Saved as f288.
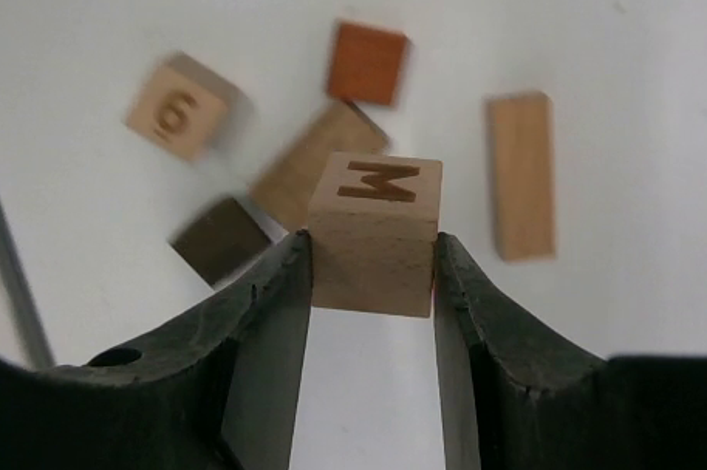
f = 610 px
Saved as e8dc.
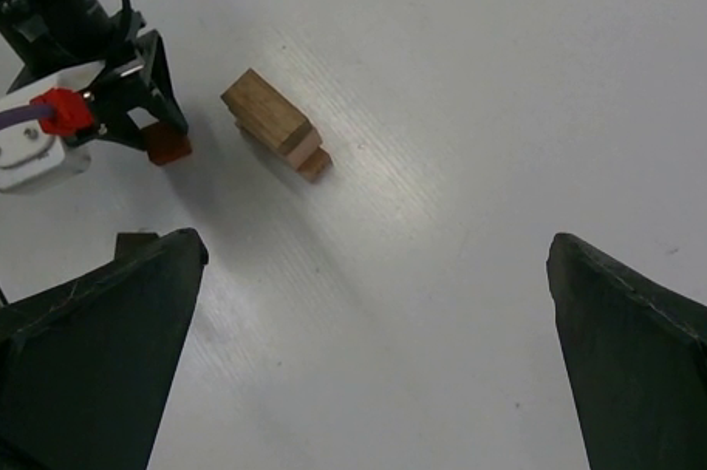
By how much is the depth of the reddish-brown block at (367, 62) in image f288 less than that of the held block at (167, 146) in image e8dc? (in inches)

8.4 inches

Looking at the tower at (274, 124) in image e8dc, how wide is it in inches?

1.3 inches

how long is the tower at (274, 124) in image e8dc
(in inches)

3.5 inches

